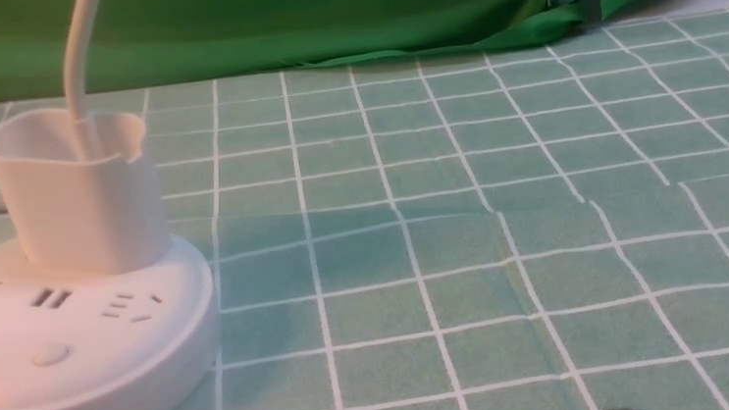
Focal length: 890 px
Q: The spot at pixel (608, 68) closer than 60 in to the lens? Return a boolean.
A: True
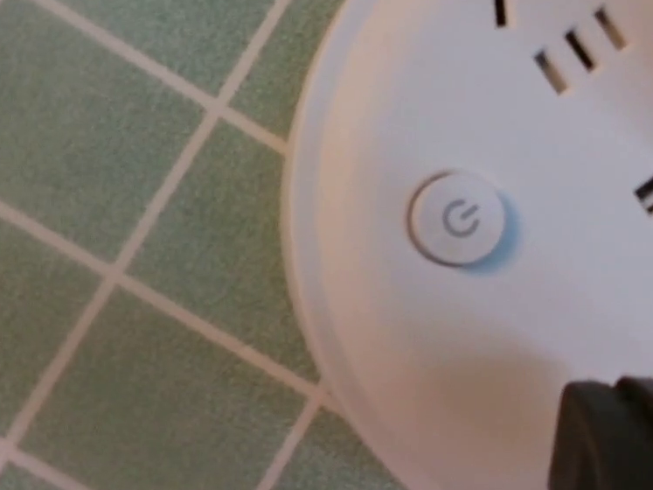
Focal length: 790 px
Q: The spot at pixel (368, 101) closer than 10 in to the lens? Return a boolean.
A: True
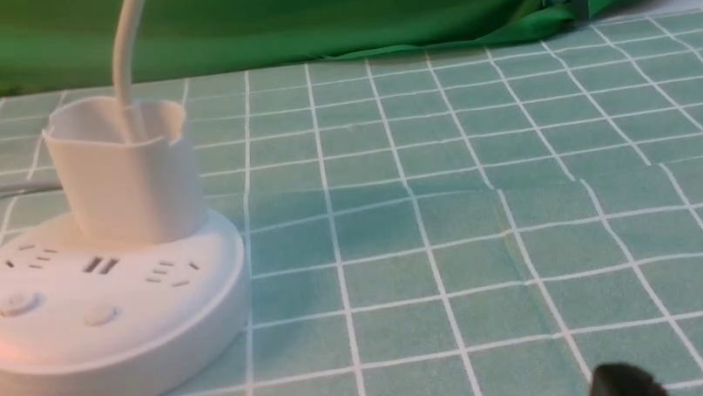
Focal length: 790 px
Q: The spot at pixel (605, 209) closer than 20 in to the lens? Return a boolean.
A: True
